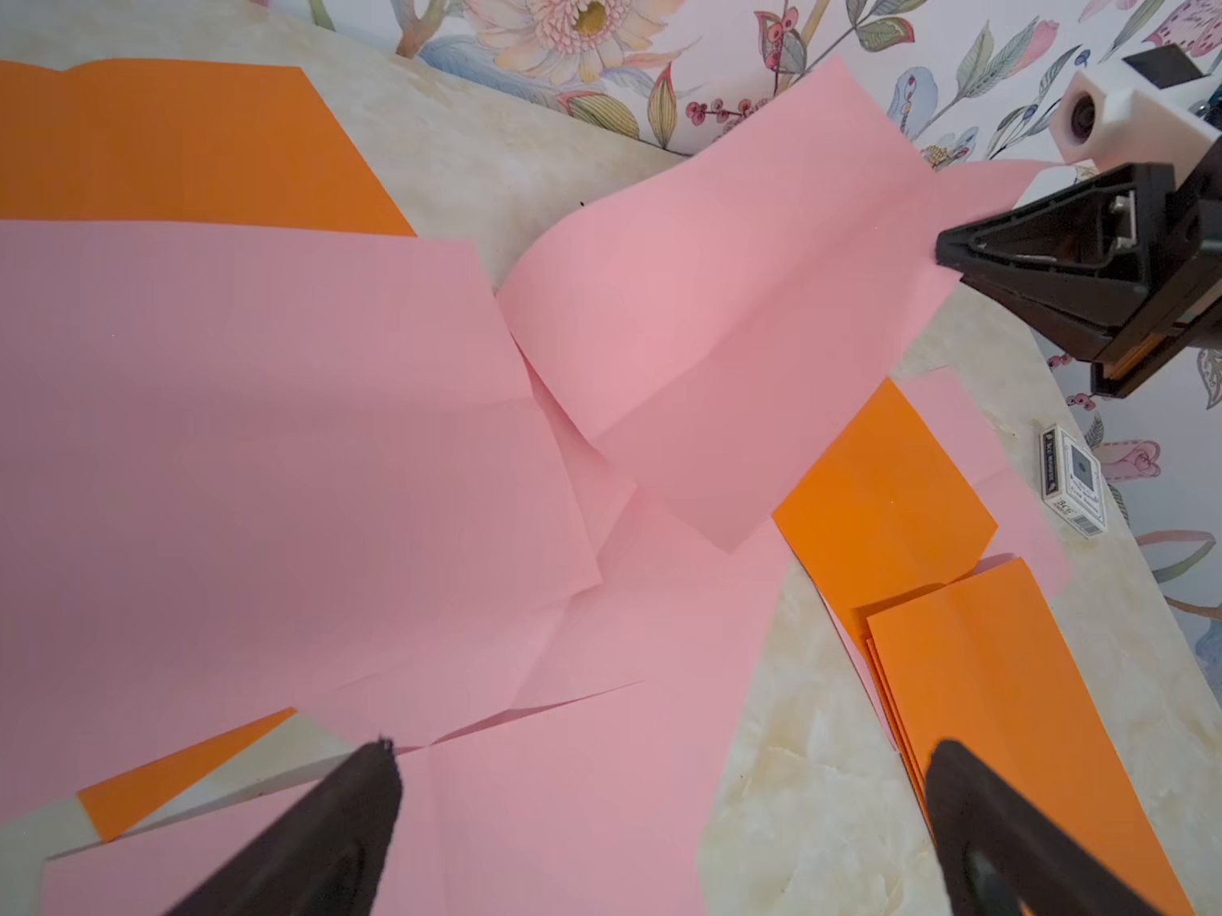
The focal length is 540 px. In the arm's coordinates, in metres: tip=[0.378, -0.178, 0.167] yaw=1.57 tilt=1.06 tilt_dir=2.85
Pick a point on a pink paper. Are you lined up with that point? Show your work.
Pink paper: at (240, 493)
Spot straight below the gripper: (487, 788)
Error right in the picture ≈ -0.113 m
Error up in the picture ≈ 0.097 m
Picture right, in the arm's axes = (cos(yaw), sin(yaw)) = (cos(1.57), sin(1.57)) = (0.001, 1.000)
Picture up, in the arm's axes = (-sin(yaw), cos(yaw)) = (-1.000, 0.001)
Move = error right · picture right + error up · picture up = -0.113 · (0.001, 1.000) + 0.097 · (-1.000, 0.001) = (-0.097, -0.113) m
Target = tip + move = (0.378, -0.178) + (-0.097, -0.113) = (0.281, -0.291) m
Distance to move = √((-0.097)² + (-0.113)²) = 0.149 m
Lined up (within 0.02 m)? 0.149 ≥ 0.02, so no
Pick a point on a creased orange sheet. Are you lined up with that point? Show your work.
Creased orange sheet: at (984, 684)
Spot straight below the gripper: (487, 788)
Error right in the picture ≈ 0.319 m
Error up in the picture ≈ 0.058 m
Picture right, in the arm's axes = (cos(yaw), sin(yaw)) = (cos(1.57), sin(1.57)) = (0.001, 1.000)
Picture up, in the arm's axes = (-sin(yaw), cos(yaw)) = (-1.000, 0.001)
Move = error right · picture right + error up · picture up = 0.319 · (0.001, 1.000) + 0.058 · (-1.000, 0.001) = (-0.058, 0.319) m
Target = tip + move = (0.378, -0.178) + (-0.058, 0.319) = (0.320, 0.141) m
Distance to move = √((-0.058)² + 0.319²) = 0.324 m
Lined up (within 0.02 m)? 0.324 ≥ 0.02, so no
